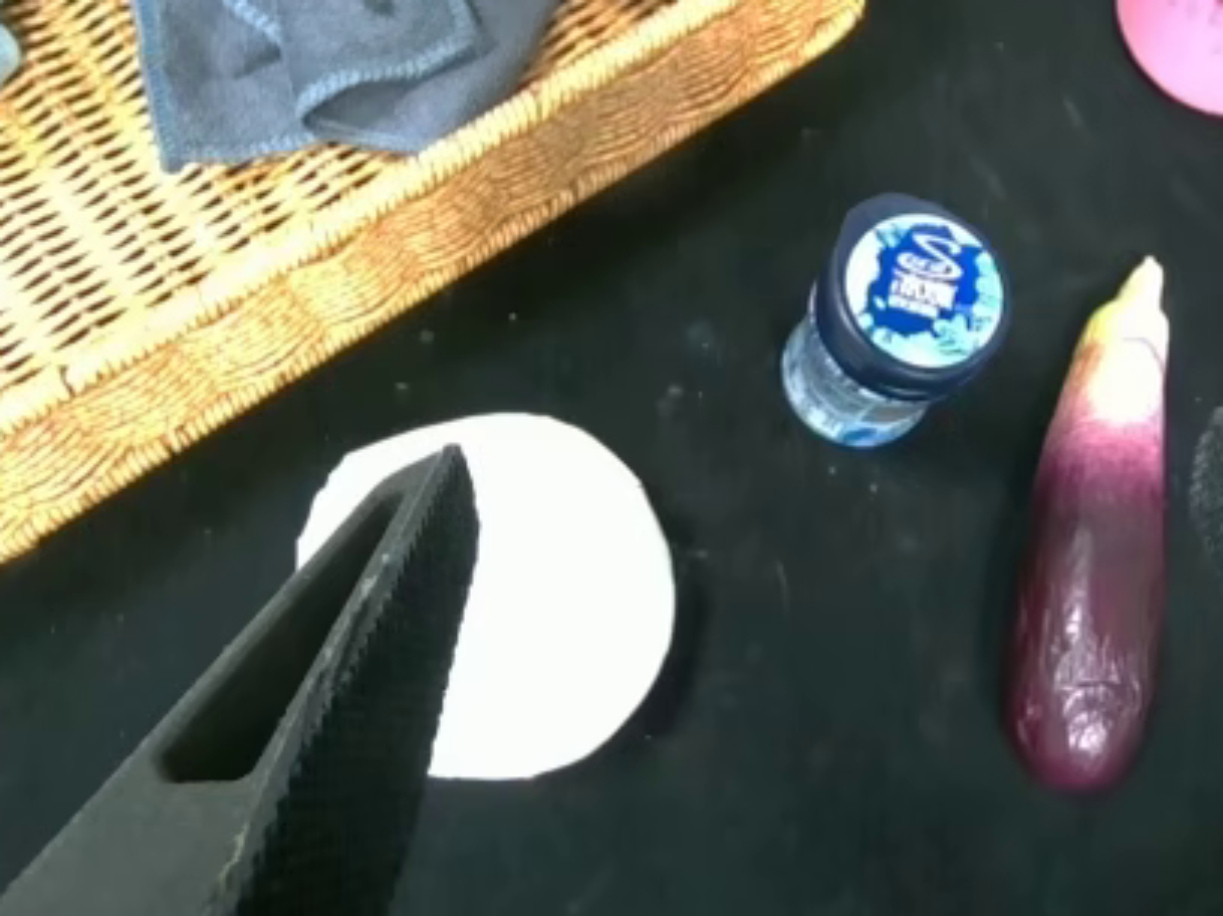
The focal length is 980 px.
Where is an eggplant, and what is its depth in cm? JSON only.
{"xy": [1091, 574], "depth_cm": 27.3}
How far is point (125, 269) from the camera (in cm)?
28.8
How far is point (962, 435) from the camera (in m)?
0.314
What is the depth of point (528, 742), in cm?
27.7
